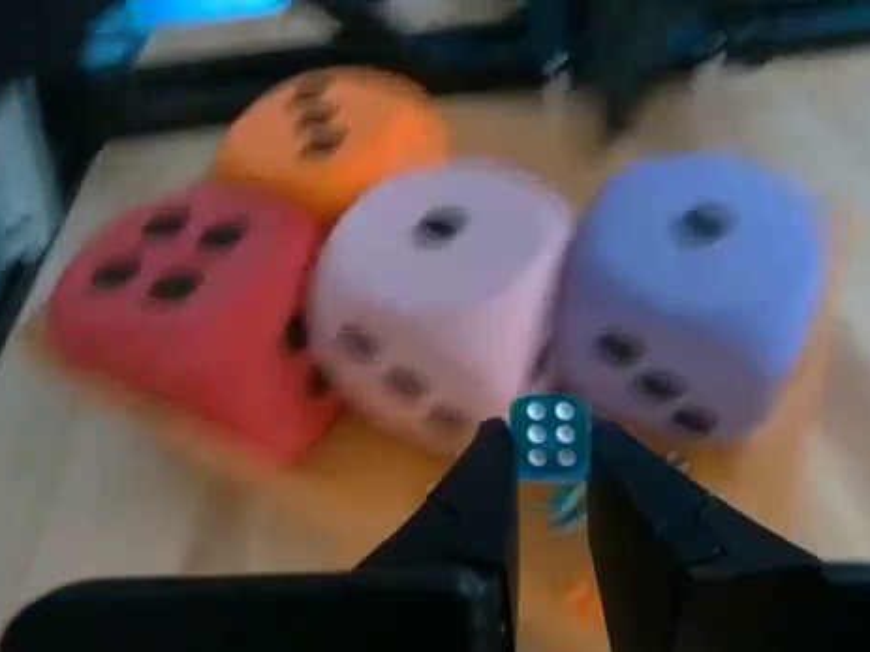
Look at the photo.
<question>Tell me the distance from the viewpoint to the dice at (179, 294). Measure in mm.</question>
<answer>197 mm</answer>
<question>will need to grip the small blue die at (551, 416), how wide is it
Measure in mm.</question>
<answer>12 mm</answer>
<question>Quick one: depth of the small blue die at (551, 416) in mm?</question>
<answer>98 mm</answer>
